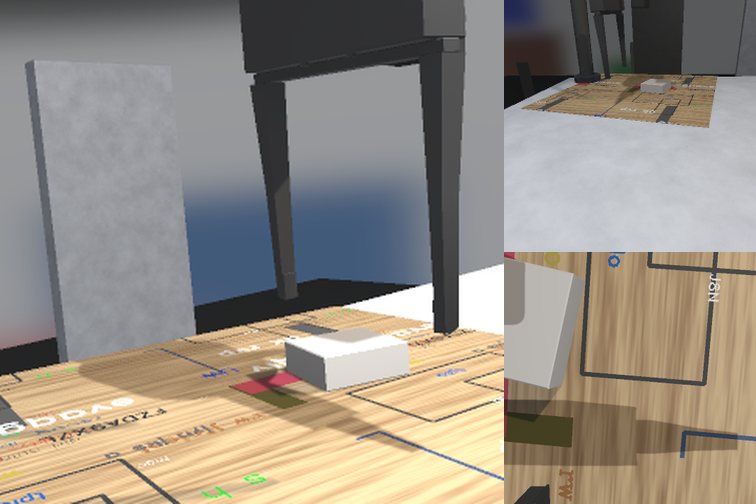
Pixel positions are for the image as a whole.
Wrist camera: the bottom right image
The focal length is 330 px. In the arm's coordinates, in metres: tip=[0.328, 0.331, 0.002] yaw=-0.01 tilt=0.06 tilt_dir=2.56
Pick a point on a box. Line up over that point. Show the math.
Box: at (513, 319)
Going straight down, the gripper lands at: (681, 445)
Gap right in the image ≈ -0.091 m
Gap up in the image ≈ 0.074 m
Image right, in the arm's axes = (cos(yaw), sin(yaw)) = (cos(-0.01), sin(-0.01)) = (1.000, -0.010)
Image up, in the arm's axes = (-sin(yaw), cos(yaw)) = (0.010, 1.000)
Move = gap right × image right + gap up × image up = -0.091 × (1.000, -0.010) + 0.074 × (0.010, 1.000) = (-0.090, 0.075) m
New position = tip + move = (0.328, 0.331) + (-0.090, 0.075) = (0.238, 0.406) m
Length of the move = √((-0.090)² + 0.075²) = 0.117 m
Lined up already (within 0.02 m)? 0.117 ≥ 0.02, so no
